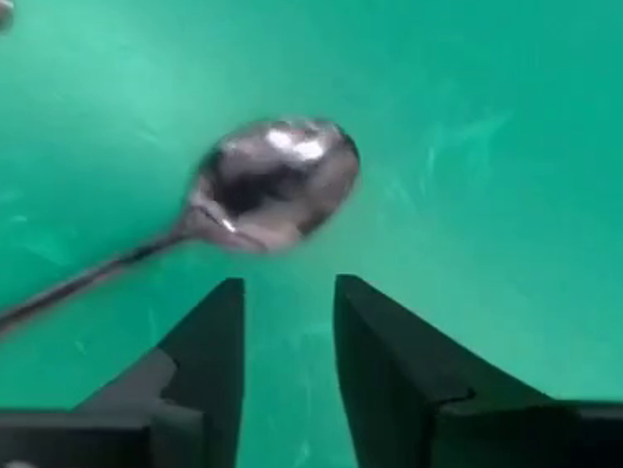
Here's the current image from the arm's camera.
> Looking down the gripper's axis, how far ahead of the tips is the plain metal spoon at (x=269, y=188) (m)? Roughly is fine. Format: JSON
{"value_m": 0.07}
